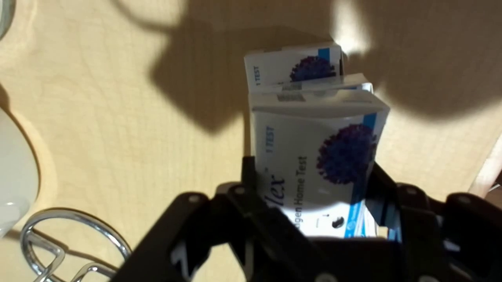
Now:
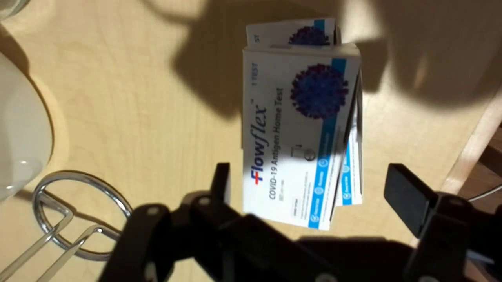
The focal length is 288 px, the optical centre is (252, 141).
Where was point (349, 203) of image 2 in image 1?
hidden
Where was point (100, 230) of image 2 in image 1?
[95, 269]
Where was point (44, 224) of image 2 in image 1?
[35, 264]
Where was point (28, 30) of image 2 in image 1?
[6, 64]
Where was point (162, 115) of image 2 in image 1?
[156, 148]
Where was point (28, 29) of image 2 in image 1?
[6, 63]
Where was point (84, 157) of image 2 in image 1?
[73, 193]
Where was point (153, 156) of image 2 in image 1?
[148, 190]
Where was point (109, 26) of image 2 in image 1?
[94, 58]
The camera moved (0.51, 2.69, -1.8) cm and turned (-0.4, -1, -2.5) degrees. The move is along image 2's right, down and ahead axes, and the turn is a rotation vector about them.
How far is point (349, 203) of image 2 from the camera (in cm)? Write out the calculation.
In image 1: hidden, so can't triangulate
Depth by eye ≈ 23.5 cm
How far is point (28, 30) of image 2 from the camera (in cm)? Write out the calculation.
In image 1: (6, 64)
Lens distortion: small
Corrected for the turn = (6, 64) rotated by (0.4, 1, 2.5) degrees = (18, 53)
Shift in y = 53 − 30 = 23 px
Pixels from centre = 53 − 141 = -88 px
Depth = (focal length × move down − pixels from centre × move ahead) ÷ shift = (288 × 2.69 − (-88) × (-1.8)) ÷ 23 = (774.72 − 158.4) ÷ 23 = 616.32 ÷ 23 = 26.8 cm
